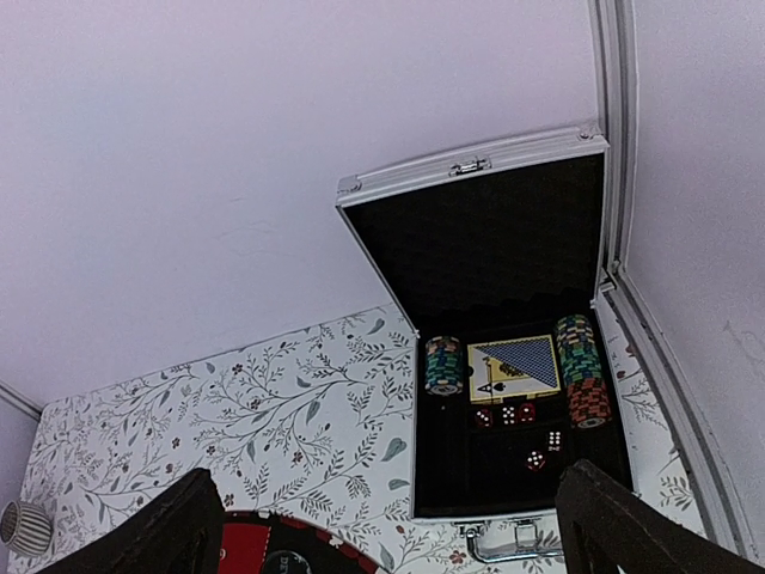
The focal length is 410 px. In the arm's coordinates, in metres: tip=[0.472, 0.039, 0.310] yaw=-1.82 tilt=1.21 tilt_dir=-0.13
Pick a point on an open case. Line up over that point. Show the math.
Open case: at (502, 239)
Spot straight below the gripper: (496, 557)
Error right in the image ~ 0.059 m
Error up in the image ~ 0.231 m
Image right, in the arm's axes = (cos(yaw), sin(yaw)) = (cos(-1.82), sin(-1.82)) = (-0.247, -0.969)
Image up, in the arm's axes = (-sin(yaw), cos(yaw)) = (0.969, -0.247)
Move = error right * image right + error up * image up = 0.059 * (-0.247, -0.969) + 0.231 * (0.969, -0.247) = (0.209, -0.114) m
New position = tip + move = (0.472, 0.039) + (0.209, -0.114) = (0.681, -0.075) m
Length of the move = sqrt(0.209**2 + (-0.114)**2) = 0.238 m
Lined up already (within 0.02 m)? 0.238 >= 0.02, so no
